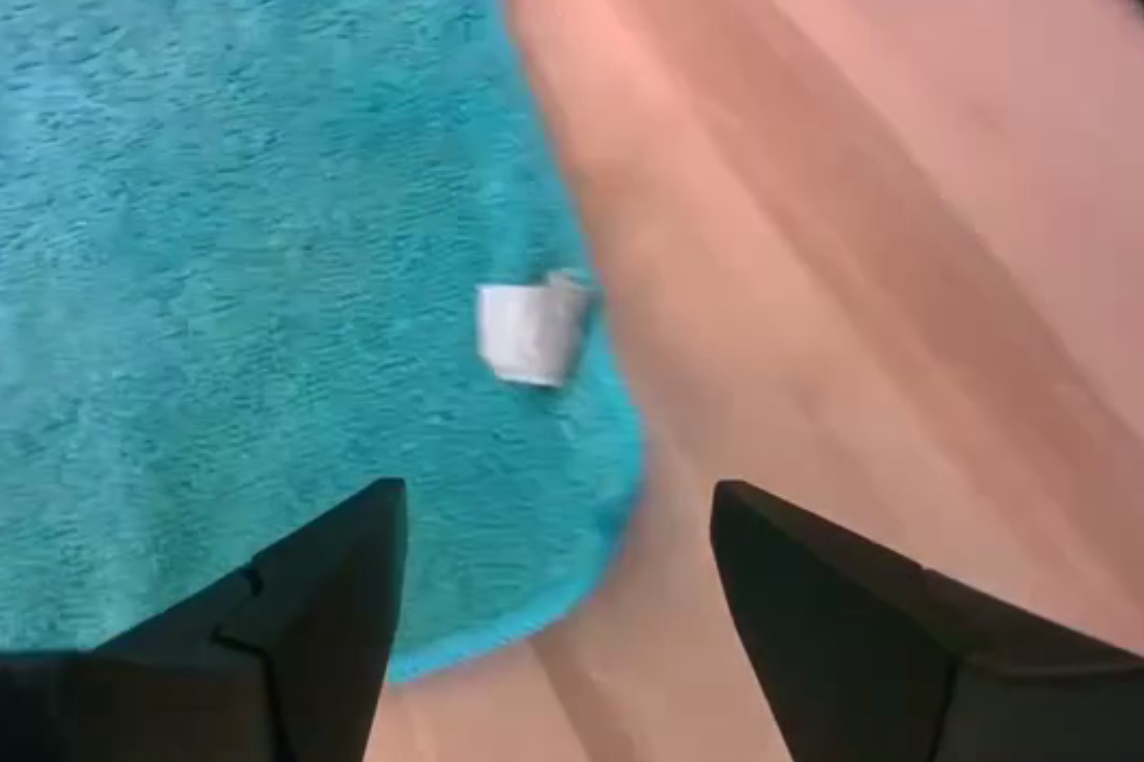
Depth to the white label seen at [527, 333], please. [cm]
It's about 15.4 cm away.
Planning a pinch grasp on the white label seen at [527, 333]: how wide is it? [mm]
It's about 23 mm across.
